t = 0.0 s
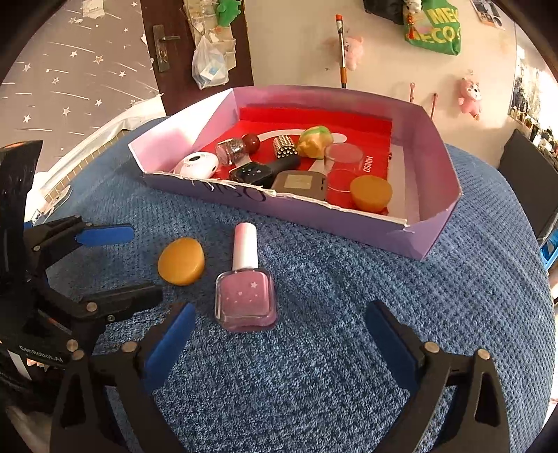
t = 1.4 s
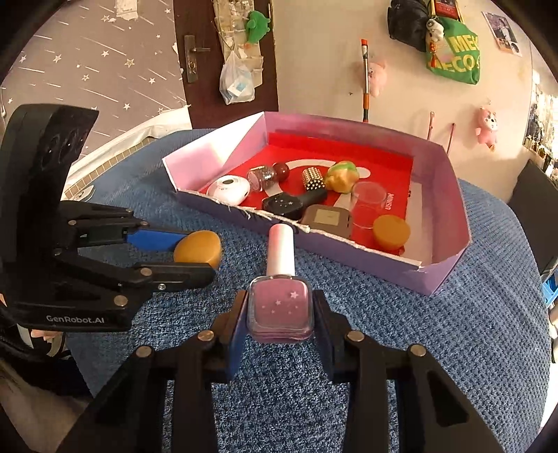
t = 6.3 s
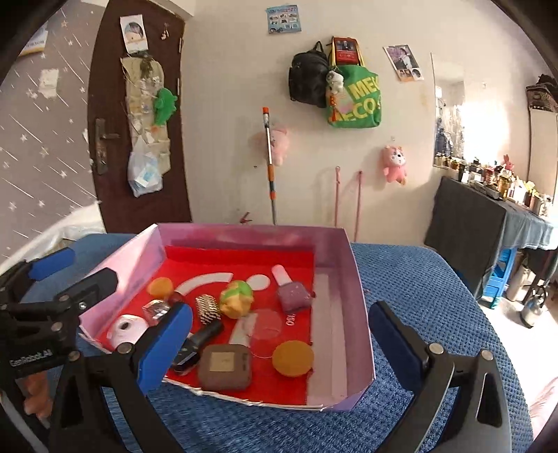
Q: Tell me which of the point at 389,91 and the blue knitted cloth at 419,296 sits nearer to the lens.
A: The blue knitted cloth at 419,296 is closer to the camera.
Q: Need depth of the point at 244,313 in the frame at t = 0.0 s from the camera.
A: The depth is 11 cm.
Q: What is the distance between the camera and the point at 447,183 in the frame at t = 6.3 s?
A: It's roughly 106 cm from the lens.
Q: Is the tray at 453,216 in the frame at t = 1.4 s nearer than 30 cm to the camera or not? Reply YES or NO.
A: YES
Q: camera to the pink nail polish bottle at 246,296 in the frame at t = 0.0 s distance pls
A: Roughly 12 cm from the viewpoint.
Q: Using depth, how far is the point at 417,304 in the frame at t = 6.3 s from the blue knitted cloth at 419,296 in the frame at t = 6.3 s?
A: Around 2 cm, point to point.
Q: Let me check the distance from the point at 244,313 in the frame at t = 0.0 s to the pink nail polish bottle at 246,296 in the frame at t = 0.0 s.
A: My estimate is 1 cm.
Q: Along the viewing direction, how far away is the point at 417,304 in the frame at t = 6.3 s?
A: It's roughly 24 cm from the lens.
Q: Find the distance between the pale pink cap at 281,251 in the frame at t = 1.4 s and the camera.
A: Its depth is about 13 cm.
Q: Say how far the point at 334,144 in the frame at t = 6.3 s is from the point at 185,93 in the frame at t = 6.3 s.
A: That's roughly 109 cm.
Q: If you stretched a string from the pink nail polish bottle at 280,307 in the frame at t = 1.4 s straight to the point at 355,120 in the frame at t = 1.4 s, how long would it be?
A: 143 cm
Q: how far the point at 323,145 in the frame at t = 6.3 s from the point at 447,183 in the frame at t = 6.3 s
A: I get 88 cm.
